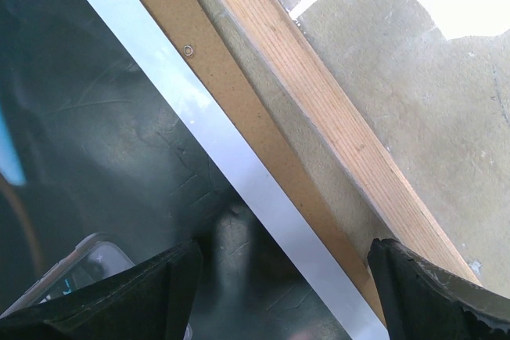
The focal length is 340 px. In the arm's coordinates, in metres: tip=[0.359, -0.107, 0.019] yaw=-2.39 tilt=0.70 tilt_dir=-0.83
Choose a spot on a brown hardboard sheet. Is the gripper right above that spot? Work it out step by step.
Brown hardboard sheet: pixel (180, 16)
Spot straight below the gripper: (288, 245)
Gap right in the image ≈ -0.044 m
Gap up in the image ≈ 0.097 m
Image right, in the arm's axes = (cos(yaw), sin(yaw)) = (cos(-2.39), sin(-2.39)) = (-0.731, -0.683)
Image up, in the arm's axes = (-sin(yaw), cos(yaw)) = (0.683, -0.731)
Move = gap right × image right + gap up × image up = -0.044 × (-0.731, -0.683) + 0.097 × (0.683, -0.731) = (0.098, -0.041) m
New position = tip + move = (0.359, -0.107) + (0.098, -0.041) = (0.457, -0.148) m
Length of the move = √(0.098² + (-0.041)²) = 0.106 m
Lined up (within 0.02 m)? 0.106 ≥ 0.02, so no
